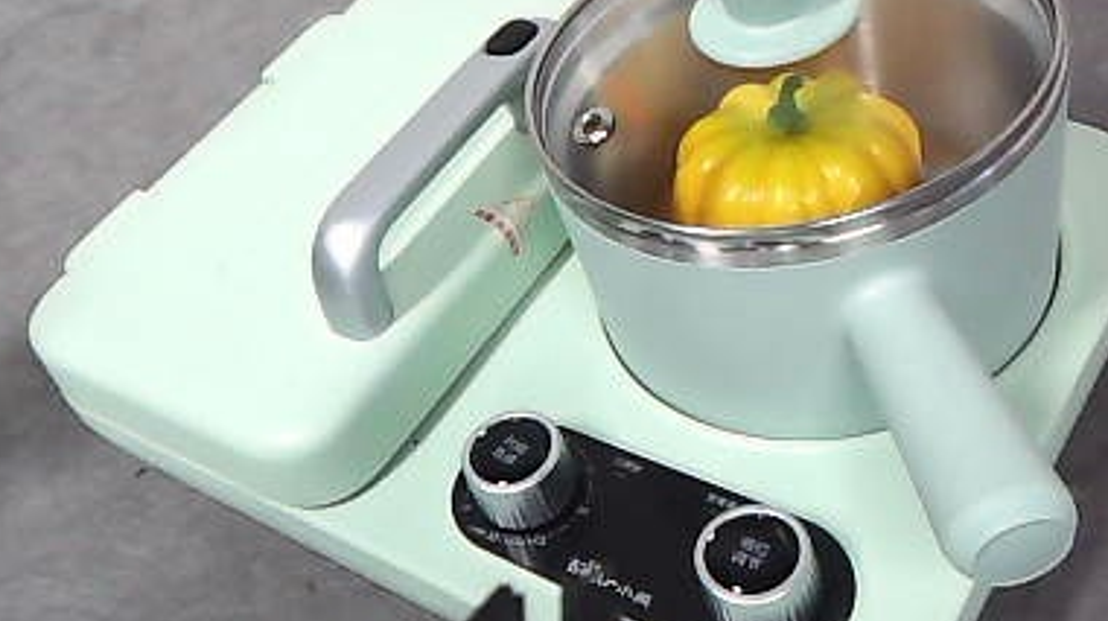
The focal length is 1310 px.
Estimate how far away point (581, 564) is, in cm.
39.5
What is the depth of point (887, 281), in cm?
35.6
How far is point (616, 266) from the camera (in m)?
0.394
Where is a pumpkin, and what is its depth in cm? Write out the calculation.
Position in the image: (794, 150)
Opposite edges: (676, 156), (921, 140)
Size in the image = sqrt((921 - 676)**2 + (156 - 140)**2) = 246 px
Real size ~ 7.9 cm
Depth = focal length * real size / size in the image = 1310 * 7.9 / 246 = 42.1 cm
